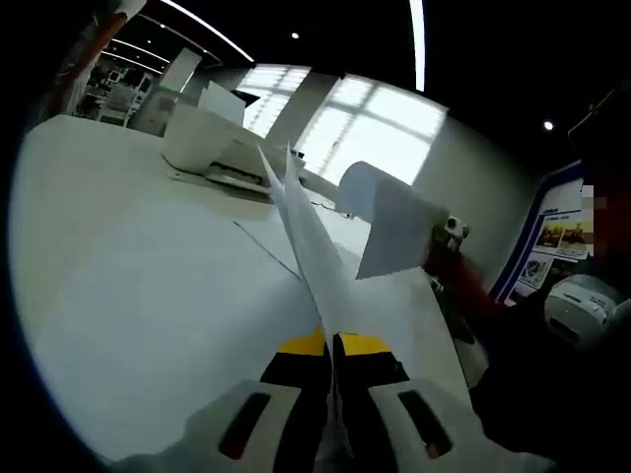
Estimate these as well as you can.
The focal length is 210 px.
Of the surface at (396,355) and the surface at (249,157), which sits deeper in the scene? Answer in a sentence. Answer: Ranking the surface at (396,355) and the surface at (249,157) by depth, the farther comes out as the surface at (249,157).
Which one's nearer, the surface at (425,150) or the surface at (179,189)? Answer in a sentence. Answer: Between the surface at (425,150) and the surface at (179,189), the one more in the foreground is the surface at (179,189).
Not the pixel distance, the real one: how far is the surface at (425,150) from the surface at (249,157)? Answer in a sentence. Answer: The surface at (425,150) and the surface at (249,157) are 99.3 in apart.
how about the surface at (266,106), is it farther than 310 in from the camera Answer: No
